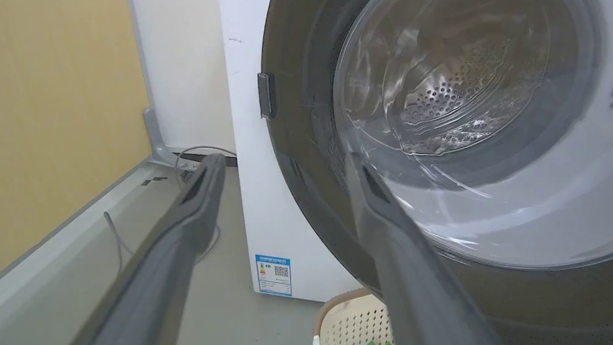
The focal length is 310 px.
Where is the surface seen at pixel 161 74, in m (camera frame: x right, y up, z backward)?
(-0.495, 0.331, -0.984)

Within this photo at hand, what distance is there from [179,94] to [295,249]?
28.92 inches

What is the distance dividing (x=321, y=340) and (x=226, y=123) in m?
0.777

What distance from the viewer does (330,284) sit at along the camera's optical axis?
60.6cm

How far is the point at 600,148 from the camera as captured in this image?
0.400 meters

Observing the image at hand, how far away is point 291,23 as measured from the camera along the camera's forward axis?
1.105 feet

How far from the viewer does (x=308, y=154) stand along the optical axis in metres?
0.427

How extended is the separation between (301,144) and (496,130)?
0.273 metres

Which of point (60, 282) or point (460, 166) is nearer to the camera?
point (460, 166)

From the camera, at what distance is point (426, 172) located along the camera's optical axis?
18.61 inches

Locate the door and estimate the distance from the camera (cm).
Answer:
(294, 51), 35.6 cm

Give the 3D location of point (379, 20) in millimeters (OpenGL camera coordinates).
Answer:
(89, 185, -360)

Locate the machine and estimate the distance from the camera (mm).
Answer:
[244,20], 367 mm

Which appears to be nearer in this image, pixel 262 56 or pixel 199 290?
pixel 262 56

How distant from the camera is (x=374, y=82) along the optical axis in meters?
0.418

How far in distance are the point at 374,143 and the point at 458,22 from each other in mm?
191

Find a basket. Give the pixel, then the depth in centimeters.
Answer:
[344,321], 52.4 centimeters

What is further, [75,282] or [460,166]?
[75,282]

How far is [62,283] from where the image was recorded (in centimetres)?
72.4

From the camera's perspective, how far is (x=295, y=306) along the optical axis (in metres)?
0.673
